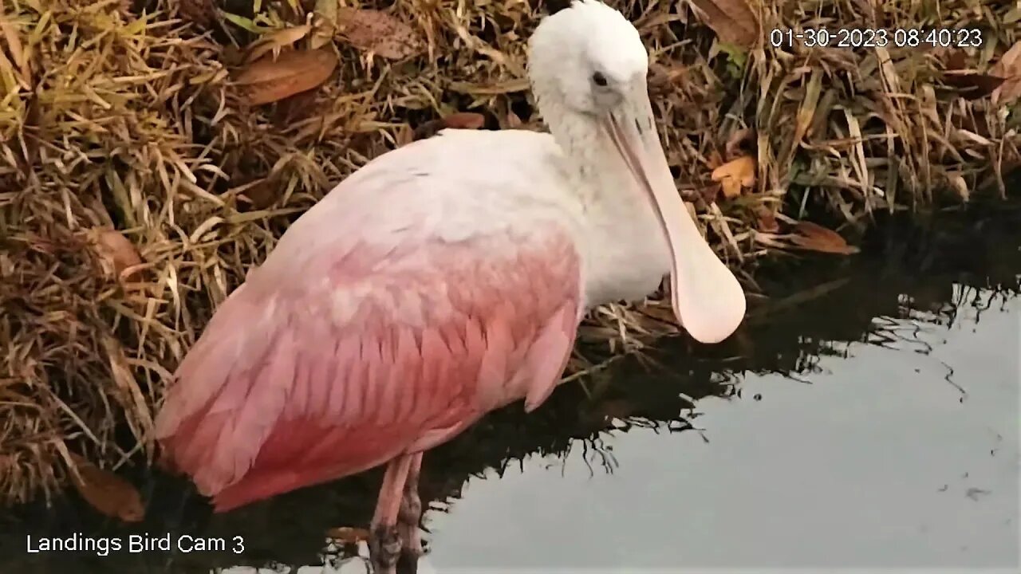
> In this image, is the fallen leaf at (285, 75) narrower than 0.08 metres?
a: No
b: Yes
b
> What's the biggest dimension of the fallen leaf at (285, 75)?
0.1 metres.
